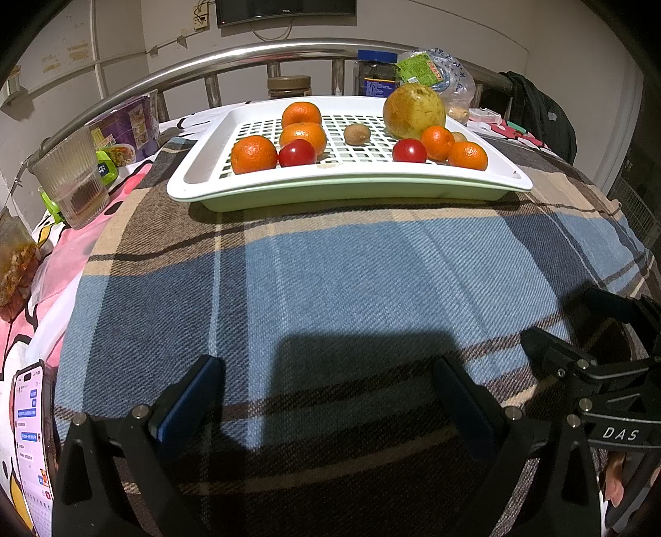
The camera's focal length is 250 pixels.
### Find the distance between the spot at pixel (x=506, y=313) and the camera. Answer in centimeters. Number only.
12.5

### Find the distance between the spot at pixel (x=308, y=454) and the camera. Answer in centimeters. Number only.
8.5

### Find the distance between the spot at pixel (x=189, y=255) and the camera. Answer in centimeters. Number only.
15.2

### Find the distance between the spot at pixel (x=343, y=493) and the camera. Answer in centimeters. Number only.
7.4

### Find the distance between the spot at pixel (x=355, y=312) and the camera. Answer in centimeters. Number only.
12.7

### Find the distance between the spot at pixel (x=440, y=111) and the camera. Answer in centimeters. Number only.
20.1

